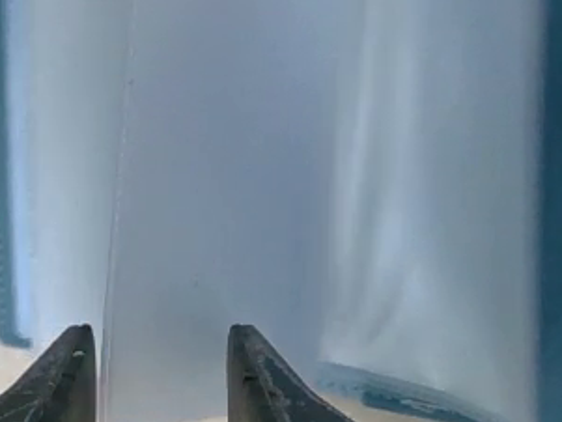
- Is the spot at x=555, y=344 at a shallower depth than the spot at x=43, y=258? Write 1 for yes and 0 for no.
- 1
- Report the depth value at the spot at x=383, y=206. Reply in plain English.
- 166 mm from the camera.
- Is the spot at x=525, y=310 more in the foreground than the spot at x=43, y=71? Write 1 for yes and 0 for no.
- 1
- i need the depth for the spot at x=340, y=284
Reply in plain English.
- About 172 mm.
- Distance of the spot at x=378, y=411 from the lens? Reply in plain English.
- 187 mm from the camera.
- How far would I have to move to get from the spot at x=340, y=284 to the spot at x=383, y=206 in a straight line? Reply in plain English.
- About 19 mm apart.
